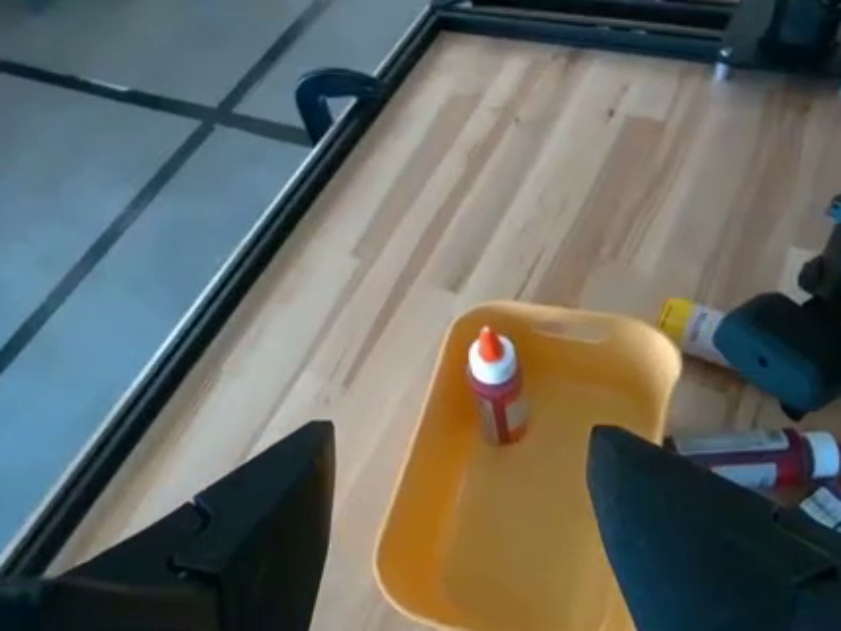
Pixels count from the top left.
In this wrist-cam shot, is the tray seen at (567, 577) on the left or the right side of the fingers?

Right, I think.

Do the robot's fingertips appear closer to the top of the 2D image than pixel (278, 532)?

Yes.

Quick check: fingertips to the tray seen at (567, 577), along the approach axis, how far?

22.7 centimetres ahead.

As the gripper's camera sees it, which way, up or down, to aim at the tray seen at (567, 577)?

It has to go down to point at the tray seen at (567, 577).

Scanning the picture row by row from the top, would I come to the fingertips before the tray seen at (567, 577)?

Yes.

